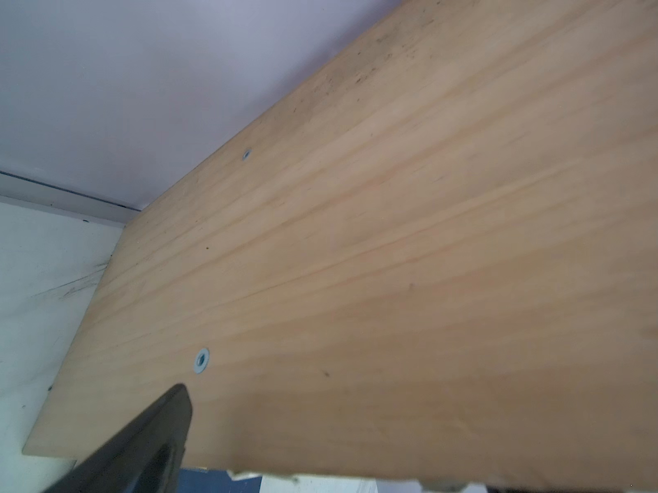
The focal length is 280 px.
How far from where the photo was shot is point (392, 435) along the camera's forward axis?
0.07 metres

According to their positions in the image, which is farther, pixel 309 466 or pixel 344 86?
pixel 344 86

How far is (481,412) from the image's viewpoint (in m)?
0.06

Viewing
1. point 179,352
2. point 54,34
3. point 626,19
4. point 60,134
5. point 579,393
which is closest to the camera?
point 579,393

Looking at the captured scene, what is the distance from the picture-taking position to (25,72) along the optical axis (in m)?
0.18

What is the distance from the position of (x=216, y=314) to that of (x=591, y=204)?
144mm

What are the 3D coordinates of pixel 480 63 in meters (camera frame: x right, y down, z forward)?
(0.057, -0.065, 0.103)

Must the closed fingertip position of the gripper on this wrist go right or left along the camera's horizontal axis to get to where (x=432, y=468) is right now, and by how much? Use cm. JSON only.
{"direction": "right", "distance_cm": 2.3}

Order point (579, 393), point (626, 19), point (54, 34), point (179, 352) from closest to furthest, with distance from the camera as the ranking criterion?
point (579, 393) < point (626, 19) < point (179, 352) < point (54, 34)

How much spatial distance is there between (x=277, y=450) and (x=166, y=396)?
37 millimetres

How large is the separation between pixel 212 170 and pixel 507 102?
203mm

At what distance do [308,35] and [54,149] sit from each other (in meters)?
0.24

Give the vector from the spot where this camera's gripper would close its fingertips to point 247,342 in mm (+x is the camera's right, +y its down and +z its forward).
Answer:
(-34, -13, 21)

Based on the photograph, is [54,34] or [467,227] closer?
[467,227]

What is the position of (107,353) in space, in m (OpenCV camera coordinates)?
(-0.152, 0.069, 0.193)

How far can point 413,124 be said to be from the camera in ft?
0.36

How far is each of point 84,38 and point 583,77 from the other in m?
0.26

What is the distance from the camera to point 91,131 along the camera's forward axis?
0.775 feet

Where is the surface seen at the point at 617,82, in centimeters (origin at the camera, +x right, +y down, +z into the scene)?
(7.7, -4.1, 7.2)

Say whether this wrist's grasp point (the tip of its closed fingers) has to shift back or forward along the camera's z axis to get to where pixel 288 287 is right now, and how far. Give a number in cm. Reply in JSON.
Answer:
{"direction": "forward", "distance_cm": 2.0}

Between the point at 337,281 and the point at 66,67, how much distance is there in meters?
0.23

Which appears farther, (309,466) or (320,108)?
(320,108)

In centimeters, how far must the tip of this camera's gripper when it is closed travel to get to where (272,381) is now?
2.2

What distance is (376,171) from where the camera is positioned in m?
0.11

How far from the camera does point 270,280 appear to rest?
12.4 centimetres

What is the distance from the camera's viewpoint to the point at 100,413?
163 millimetres

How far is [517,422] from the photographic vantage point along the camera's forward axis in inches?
2.27
